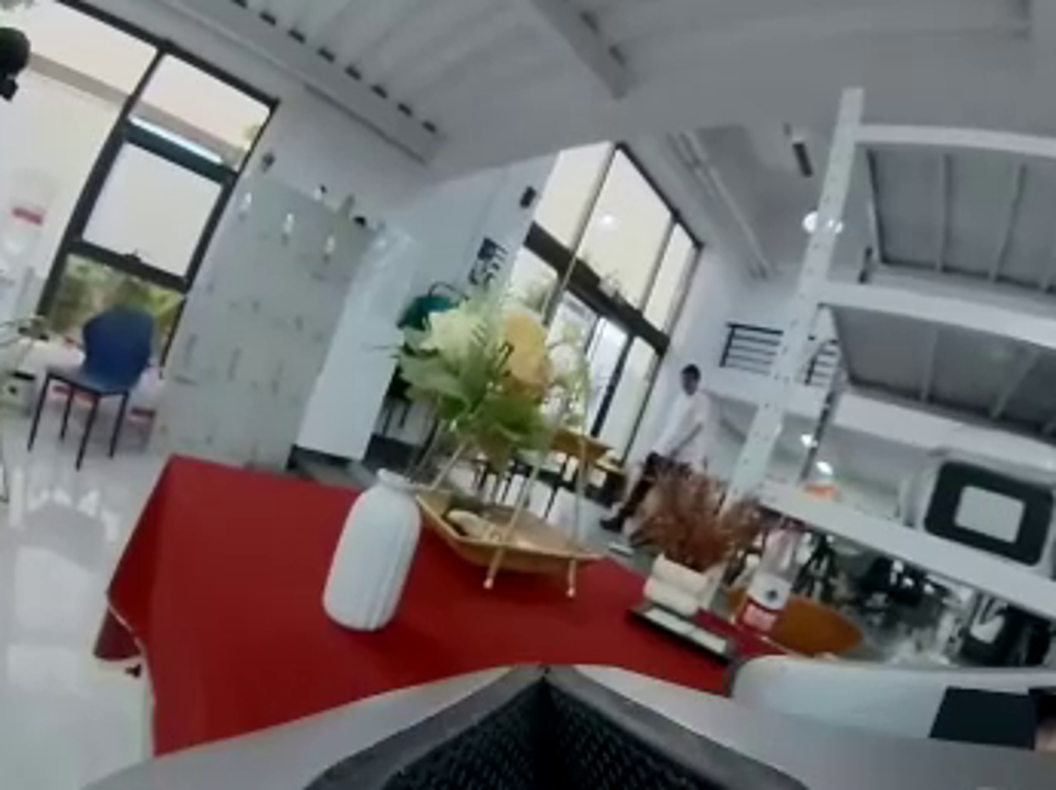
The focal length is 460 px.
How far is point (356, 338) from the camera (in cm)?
300.7
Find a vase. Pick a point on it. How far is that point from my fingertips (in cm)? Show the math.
Where the fingertips would meet: pixel (562, 653), depth: about 11.0 cm
Vase: pixel (374, 549), depth: about 33.7 cm
Ahead = object depth - fingertip depth = 33.7 - 11.0 = 22.7 cm
Right of the fingertips: about -12.6 cm
Down from the fingertips: about 2.9 cm
Straight-line distance = sqrt(ahead^2 + right^2 + down^2) = sqrt(22.7^2 + (-12.6)^2 + 2.9^2) = 26.1 cm
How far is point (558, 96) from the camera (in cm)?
243.3
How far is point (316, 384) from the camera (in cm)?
290.9
